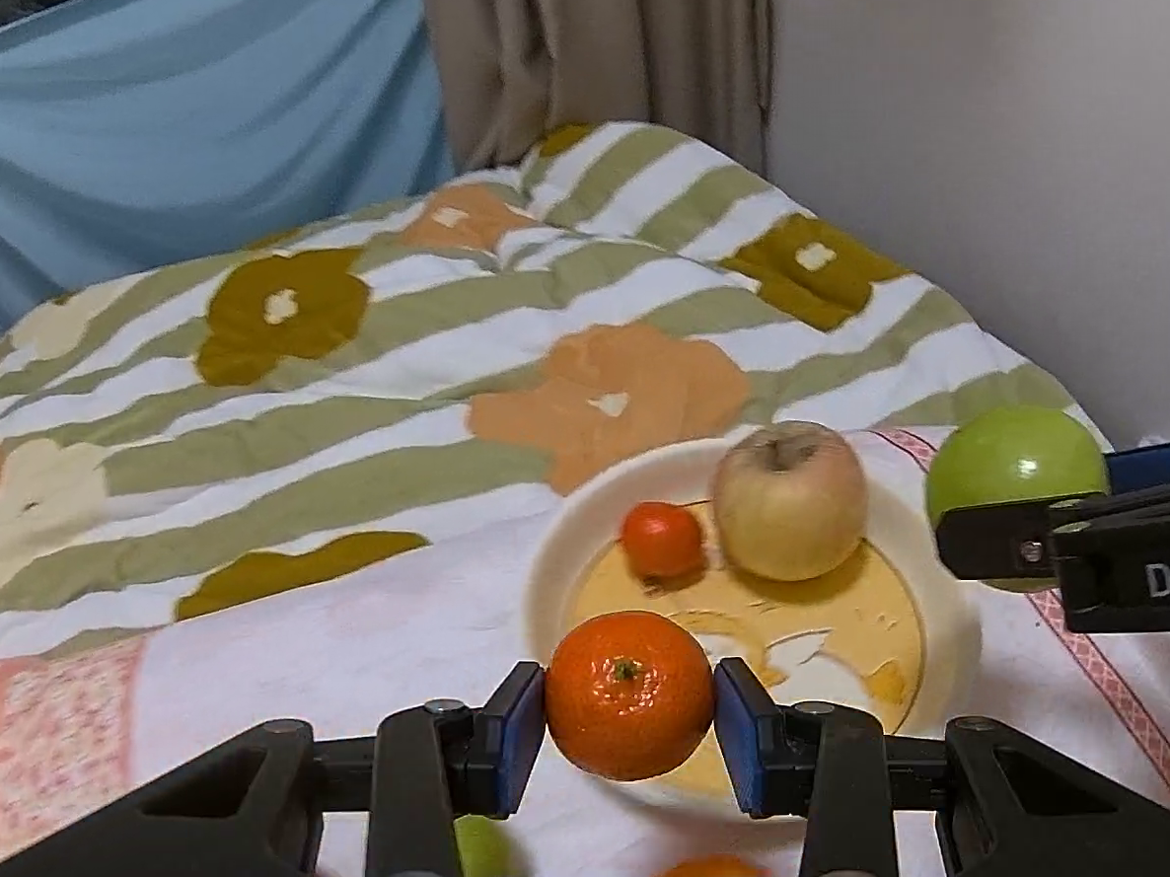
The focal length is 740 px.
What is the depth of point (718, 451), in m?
0.368
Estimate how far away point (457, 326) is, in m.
0.788
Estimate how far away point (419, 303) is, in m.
0.798
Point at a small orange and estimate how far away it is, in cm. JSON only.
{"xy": [631, 701], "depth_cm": 13.5}
